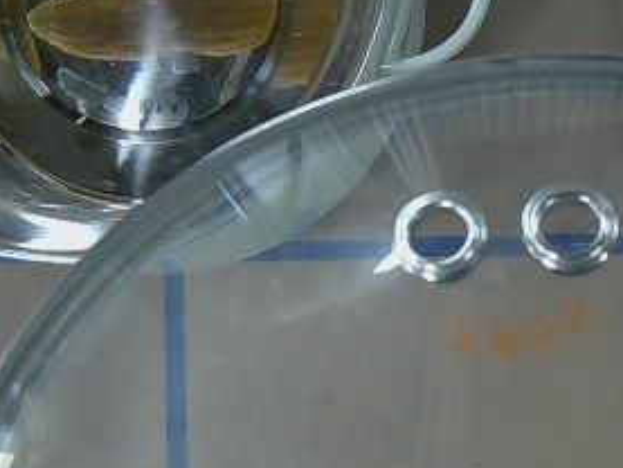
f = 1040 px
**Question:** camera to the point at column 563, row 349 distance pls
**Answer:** 0.477 m

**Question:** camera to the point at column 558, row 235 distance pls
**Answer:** 0.232 m

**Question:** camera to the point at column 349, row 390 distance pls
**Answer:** 0.450 m

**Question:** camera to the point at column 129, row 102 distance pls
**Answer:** 0.489 m

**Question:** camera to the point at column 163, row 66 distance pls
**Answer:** 0.485 m

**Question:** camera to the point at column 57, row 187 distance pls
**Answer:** 0.474 m

